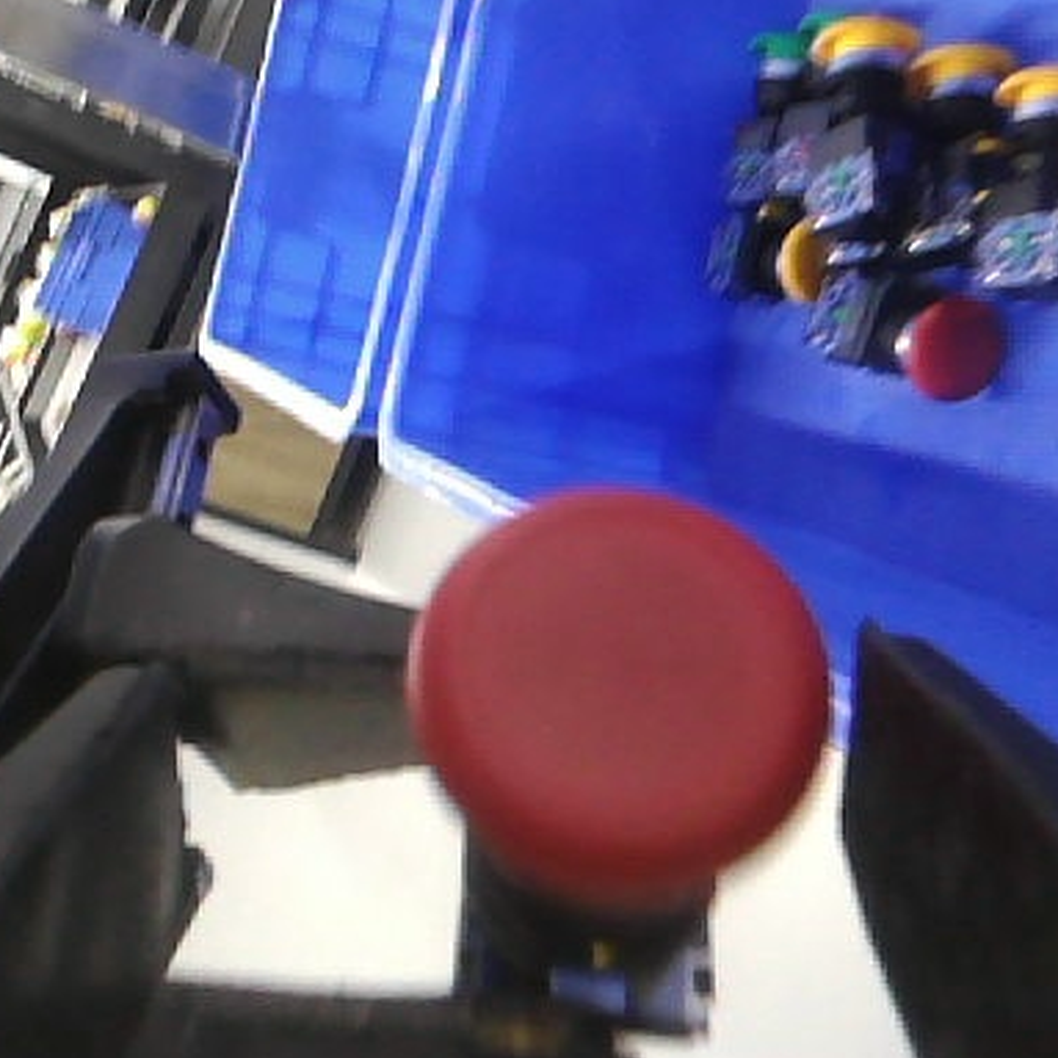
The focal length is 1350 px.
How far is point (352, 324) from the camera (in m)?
1.099
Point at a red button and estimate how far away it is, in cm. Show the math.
Position in the image: (617, 675)
Edge pixels: (473, 548), (764, 839)
Apparent size = √((764 - 473)² + (839 - 548)²) = 412 px
Physical size ≈ 3.4 cm
Depth = focal length × physical size / apparent size = 1350 × 3.4 / 412 = 11.1 cm
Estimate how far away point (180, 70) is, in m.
1.093
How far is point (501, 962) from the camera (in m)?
0.145
